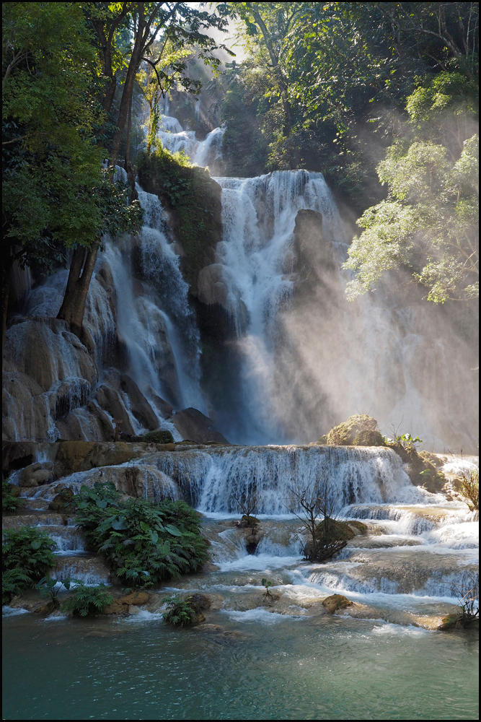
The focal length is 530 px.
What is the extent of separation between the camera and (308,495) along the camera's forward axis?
42.2 ft

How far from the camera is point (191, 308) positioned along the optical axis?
23.7 m

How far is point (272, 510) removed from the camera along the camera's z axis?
12.7m

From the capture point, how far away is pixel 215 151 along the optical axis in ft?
123

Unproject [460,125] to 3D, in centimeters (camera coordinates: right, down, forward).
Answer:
(710, -757, 1708)

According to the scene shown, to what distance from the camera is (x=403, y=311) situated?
79.9 feet

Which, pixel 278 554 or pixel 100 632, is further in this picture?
pixel 278 554

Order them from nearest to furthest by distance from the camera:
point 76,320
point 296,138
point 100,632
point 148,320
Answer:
point 100,632 < point 76,320 < point 148,320 < point 296,138

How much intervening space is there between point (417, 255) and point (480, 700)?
57.9 ft

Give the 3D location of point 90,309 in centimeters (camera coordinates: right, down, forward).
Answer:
(-543, -187, 1916)

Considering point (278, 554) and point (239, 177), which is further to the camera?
point (239, 177)

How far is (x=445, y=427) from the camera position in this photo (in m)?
22.7

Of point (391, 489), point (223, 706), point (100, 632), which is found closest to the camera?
point (223, 706)

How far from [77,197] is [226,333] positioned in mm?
12217

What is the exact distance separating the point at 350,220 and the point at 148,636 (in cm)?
2564

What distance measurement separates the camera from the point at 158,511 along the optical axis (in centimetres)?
872

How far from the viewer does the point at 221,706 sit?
169 inches

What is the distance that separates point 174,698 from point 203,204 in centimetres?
2445

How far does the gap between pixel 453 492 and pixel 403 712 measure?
9371 mm

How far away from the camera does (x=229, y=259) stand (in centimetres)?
2614

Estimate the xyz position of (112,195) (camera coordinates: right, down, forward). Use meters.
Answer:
(-3.79, -4.89, 15.64)

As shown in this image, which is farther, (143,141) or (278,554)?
(143,141)

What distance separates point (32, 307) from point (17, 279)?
1132mm
